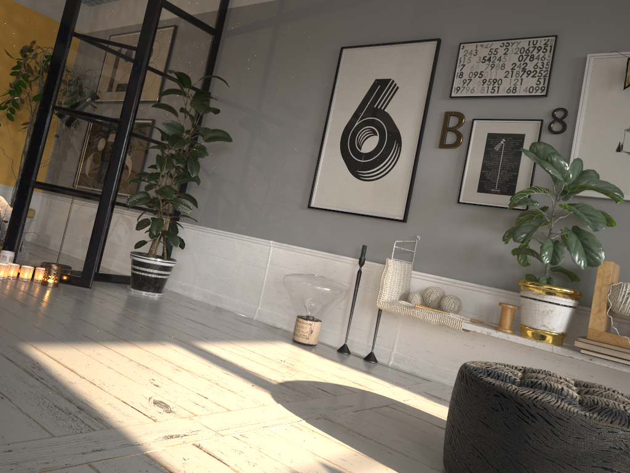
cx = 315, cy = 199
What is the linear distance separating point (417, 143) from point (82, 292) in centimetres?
244

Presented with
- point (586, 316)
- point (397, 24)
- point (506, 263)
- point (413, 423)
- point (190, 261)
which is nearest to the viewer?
point (413, 423)

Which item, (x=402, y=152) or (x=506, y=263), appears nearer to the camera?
(x=506, y=263)

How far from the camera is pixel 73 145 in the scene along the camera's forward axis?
12.8 feet

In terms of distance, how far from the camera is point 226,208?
4.55m

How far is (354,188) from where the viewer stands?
3.77m

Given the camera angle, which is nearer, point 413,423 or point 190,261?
point 413,423

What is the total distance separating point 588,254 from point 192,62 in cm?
362

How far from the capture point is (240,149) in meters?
4.59

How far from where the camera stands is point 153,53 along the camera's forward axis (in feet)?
14.9

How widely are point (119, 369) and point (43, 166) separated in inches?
90.7

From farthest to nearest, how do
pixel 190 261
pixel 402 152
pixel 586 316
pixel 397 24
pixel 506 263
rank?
pixel 190 261 > pixel 397 24 > pixel 402 152 > pixel 506 263 > pixel 586 316

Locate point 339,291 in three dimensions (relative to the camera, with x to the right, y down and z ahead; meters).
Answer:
(0.15, 0.57, 3.36)

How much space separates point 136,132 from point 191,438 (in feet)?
11.1

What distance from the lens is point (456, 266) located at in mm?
3238

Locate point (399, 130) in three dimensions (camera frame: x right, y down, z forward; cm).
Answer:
(57, -46, 364)

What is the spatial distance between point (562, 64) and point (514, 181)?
0.72 meters

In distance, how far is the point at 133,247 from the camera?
4.58 metres

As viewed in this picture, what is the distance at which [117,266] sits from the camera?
14.7 ft

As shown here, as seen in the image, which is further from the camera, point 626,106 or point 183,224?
point 183,224

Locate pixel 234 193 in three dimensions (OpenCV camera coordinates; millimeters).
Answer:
(-667, -46, 4525)

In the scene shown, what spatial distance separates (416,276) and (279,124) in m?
1.73

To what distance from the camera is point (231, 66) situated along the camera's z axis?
192 inches
